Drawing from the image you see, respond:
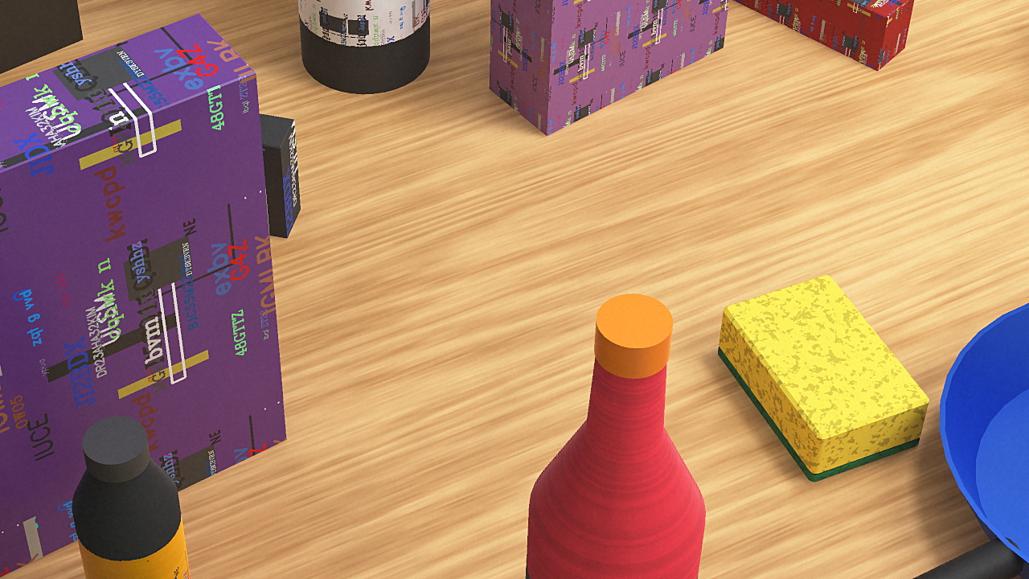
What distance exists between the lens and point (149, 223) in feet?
3.20

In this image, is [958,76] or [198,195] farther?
[958,76]

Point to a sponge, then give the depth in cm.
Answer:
[821,377], 113.1 cm

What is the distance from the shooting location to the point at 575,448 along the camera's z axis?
0.84 m

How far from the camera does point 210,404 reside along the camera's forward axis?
1082 mm

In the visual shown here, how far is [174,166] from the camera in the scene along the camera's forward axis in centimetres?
96.3

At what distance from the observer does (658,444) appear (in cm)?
82.9

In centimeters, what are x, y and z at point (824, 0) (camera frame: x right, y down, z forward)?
(21.2, -19.8, 138.8)

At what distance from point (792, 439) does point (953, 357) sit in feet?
0.43

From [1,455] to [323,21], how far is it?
428mm

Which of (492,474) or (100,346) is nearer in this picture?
(100,346)

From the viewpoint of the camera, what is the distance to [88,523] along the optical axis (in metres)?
0.96

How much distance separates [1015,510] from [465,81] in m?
0.48

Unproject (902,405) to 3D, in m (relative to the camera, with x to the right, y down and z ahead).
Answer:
(0.214, 0.064, 1.118)

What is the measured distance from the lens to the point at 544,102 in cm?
131.7

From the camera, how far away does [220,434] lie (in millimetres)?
1103

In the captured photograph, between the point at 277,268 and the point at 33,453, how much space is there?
0.26 meters

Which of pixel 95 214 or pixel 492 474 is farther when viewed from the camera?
pixel 492 474
